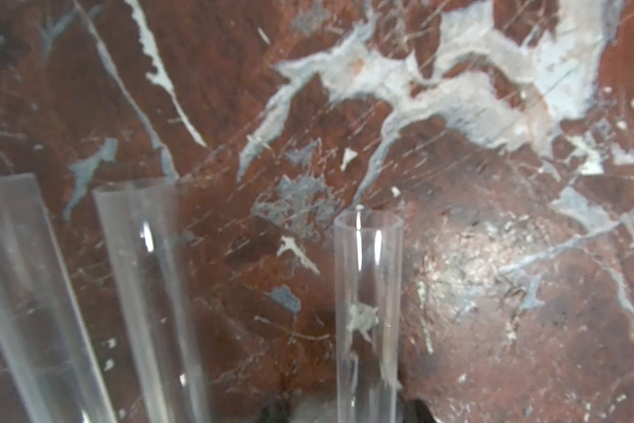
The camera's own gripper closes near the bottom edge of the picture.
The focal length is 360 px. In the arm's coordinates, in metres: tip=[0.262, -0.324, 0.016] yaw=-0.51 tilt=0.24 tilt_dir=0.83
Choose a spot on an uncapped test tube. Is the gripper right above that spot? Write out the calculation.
Uncapped test tube: pixel (367, 342)
Spot straight below the gripper: (342, 406)
Gap right in the picture ≈ 0.007 m
Gap up in the picture ≈ 0.019 m
Picture right, in the arm's axes = (cos(yaw), sin(yaw)) = (cos(-0.51), sin(-0.51)) = (0.873, -0.488)
Picture up, in the arm's axes = (-sin(yaw), cos(yaw)) = (0.488, 0.873)
Move = gap right × picture right + gap up × picture up = 0.007 × (0.873, -0.488) + 0.019 × (0.488, 0.873) = (0.015, 0.013) m
Goal = tip + move = (0.262, -0.324) + (0.015, 0.013) = (0.277, -0.311) m
Distance to move = √(0.015² + 0.013²) = 0.01985 m
Lined up (within 0.02 m)? 0.01985 < 0.02, so yes
